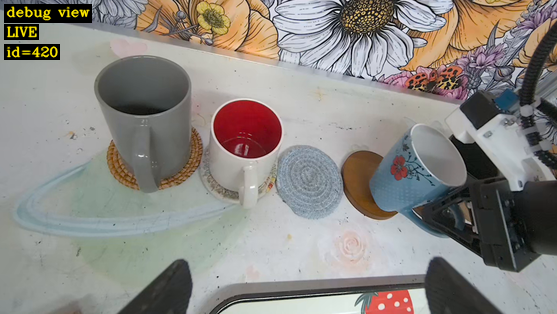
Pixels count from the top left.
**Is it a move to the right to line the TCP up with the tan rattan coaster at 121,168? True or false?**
False.

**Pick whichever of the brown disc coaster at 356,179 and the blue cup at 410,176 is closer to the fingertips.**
The blue cup.

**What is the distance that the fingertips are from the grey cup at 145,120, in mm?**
210mm.

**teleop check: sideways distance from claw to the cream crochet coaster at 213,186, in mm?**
119mm left.

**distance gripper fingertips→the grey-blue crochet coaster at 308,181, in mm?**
290mm.

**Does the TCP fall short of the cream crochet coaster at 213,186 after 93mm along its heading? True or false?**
True.

